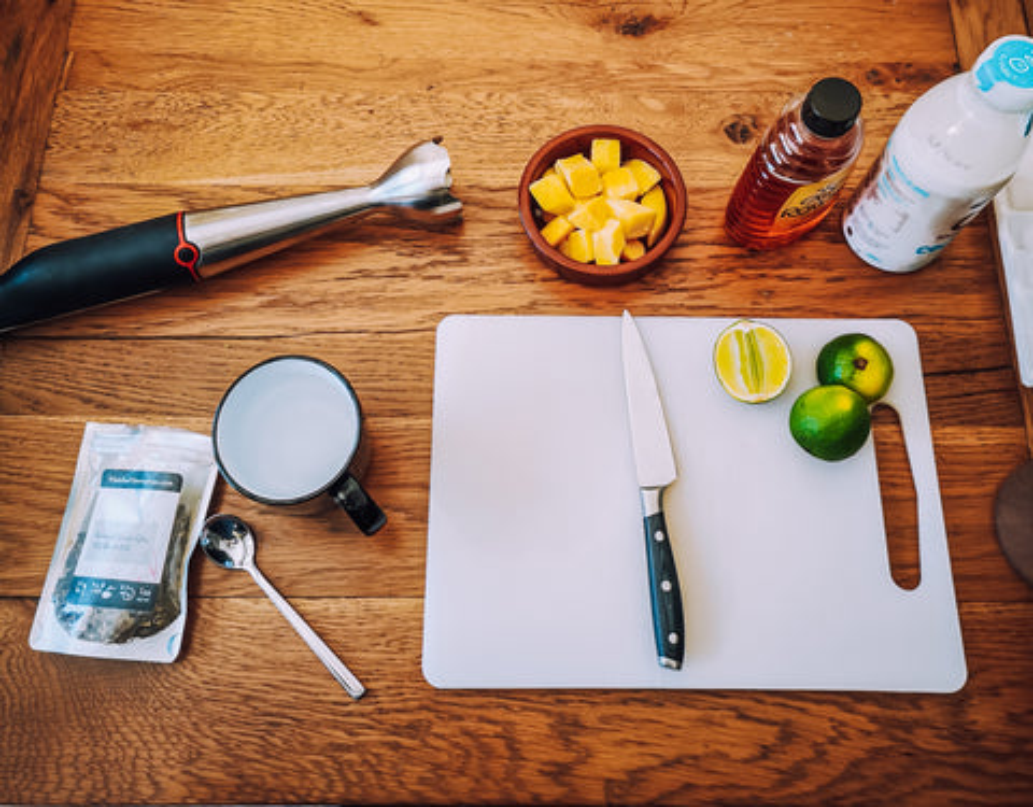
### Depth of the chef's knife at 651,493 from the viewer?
~62.6cm

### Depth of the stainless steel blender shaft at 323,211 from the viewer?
~66.4cm

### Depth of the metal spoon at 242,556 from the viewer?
~62.5cm

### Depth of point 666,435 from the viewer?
~63.7cm

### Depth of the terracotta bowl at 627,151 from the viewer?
~67.1cm

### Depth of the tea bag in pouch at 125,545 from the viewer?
~62.5cm

